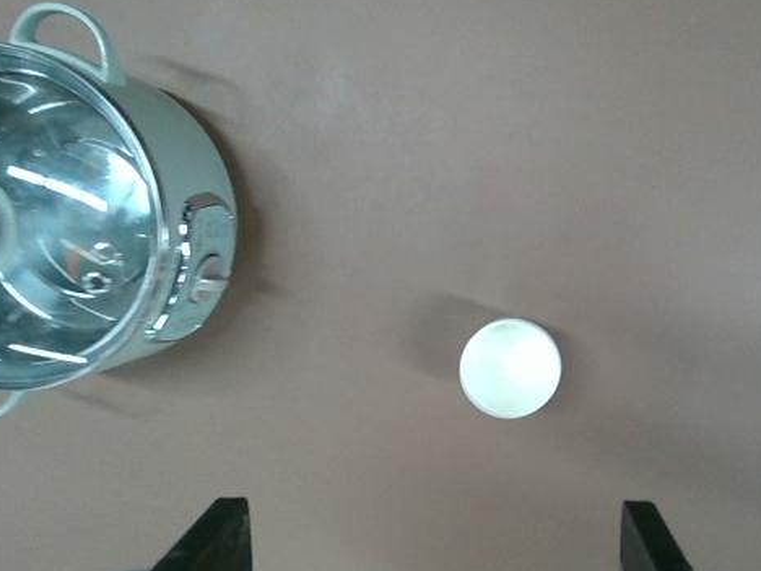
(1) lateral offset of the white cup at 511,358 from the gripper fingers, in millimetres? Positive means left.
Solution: -38
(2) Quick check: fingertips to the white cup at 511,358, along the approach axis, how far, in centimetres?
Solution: 33
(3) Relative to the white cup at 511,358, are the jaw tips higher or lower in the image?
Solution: lower
